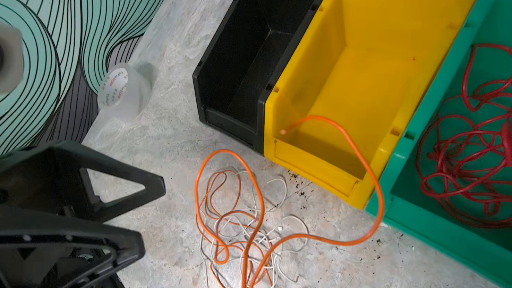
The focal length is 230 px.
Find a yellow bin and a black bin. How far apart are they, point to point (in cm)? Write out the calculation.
Yellow bin: pixel (370, 52), depth ~ 27.9 cm
Black bin: pixel (275, 4), depth ~ 30.4 cm
Difference in the image plane ~ 13.0 cm
Depth difference = 30.4 - 27.9 = 2.5 cm
Straight-line distance = sqrt(difference in the image plane**2 + depth difference**2) = sqrt(13.0**2 + 2.5**2) = 13.2 cm
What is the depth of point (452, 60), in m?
0.172
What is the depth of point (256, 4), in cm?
31.7
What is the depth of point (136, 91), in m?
0.441
